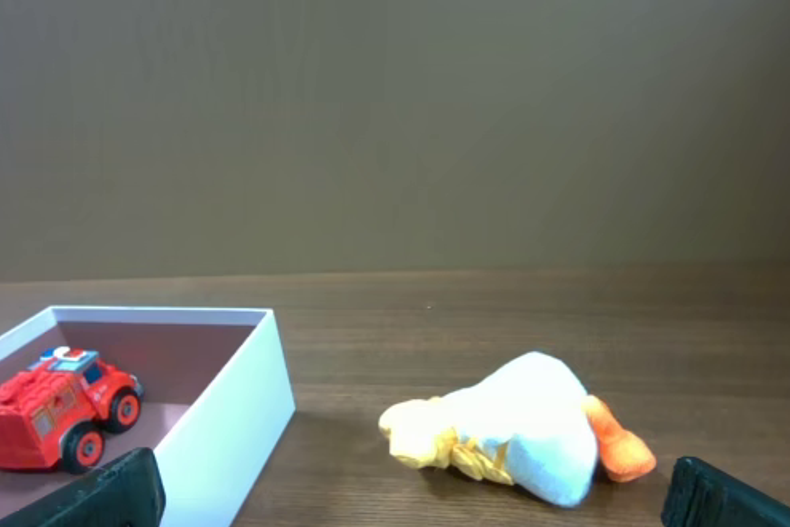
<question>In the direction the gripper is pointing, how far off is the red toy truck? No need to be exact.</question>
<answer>Approximately 0.19 m.</answer>
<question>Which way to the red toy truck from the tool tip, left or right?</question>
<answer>Left.</answer>
